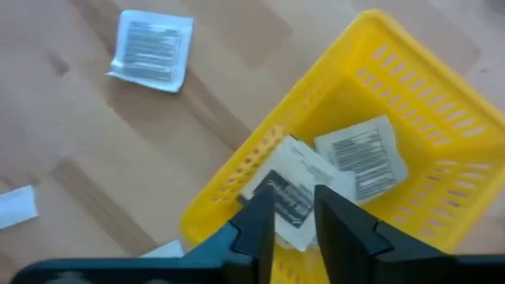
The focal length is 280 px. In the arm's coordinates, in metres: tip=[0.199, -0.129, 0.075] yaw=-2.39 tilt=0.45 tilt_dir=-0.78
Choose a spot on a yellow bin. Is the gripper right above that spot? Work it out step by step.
Yellow bin: pixel (376, 76)
Where the gripper would land: (292, 191)
Gap right in the image: about 0.055 m
Gap up in the image: about 0.073 m
Image right, in the arm's axes = (cos(yaw), sin(yaw)) = (cos(-2.39), sin(-2.39)) = (-0.731, -0.683)
Image up, in the arm's axes = (-sin(yaw), cos(yaw)) = (0.683, -0.731)
Move = gap right * image right + gap up * image up = 0.055 * (-0.731, -0.683) + 0.073 * (0.683, -0.731) = (0.010, -0.091) m
Target = tip + move = (0.199, -0.129) + (0.010, -0.091) = (0.209, -0.220) m
Length of the move = sqrt(0.010^2 + (-0.091)^2) = 0.092 m
Lined up (within 0.02 m)? 0.092 >= 0.02, so no
